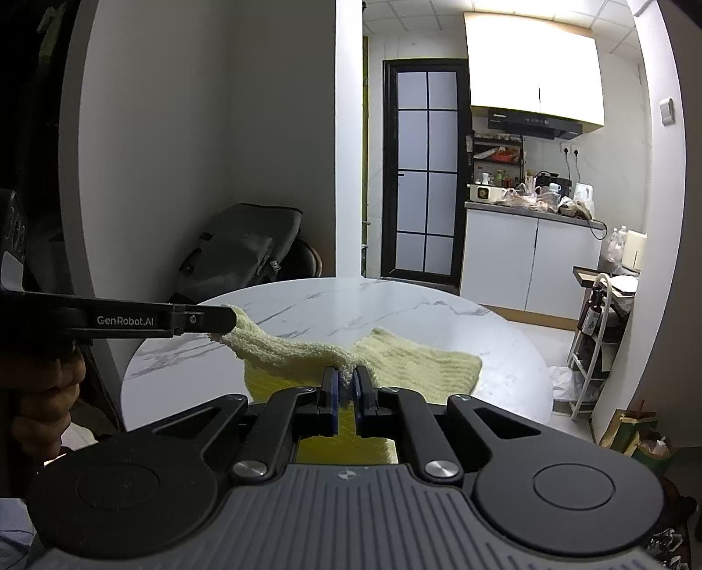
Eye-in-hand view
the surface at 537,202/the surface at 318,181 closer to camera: The surface at 318,181
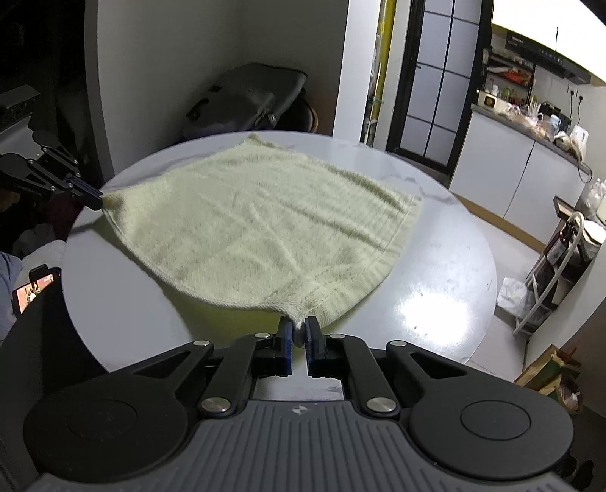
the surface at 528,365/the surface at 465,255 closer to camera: The surface at 465,255
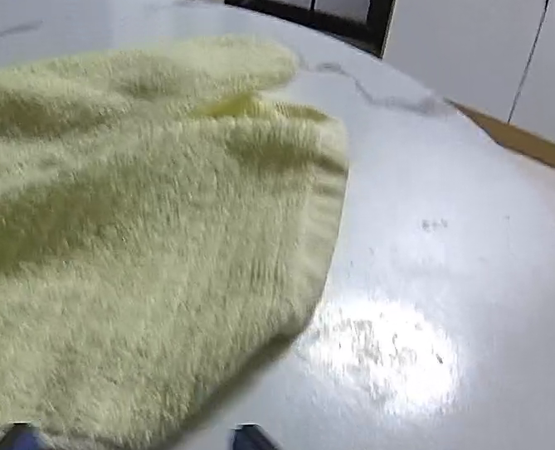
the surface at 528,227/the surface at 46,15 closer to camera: The surface at 528,227
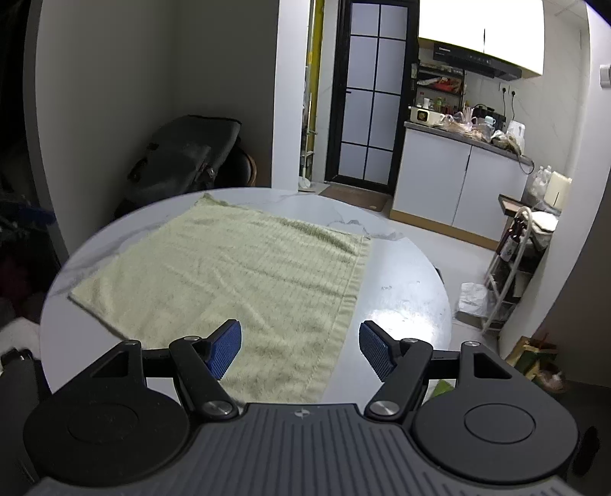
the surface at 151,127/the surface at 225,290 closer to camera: The surface at 225,290
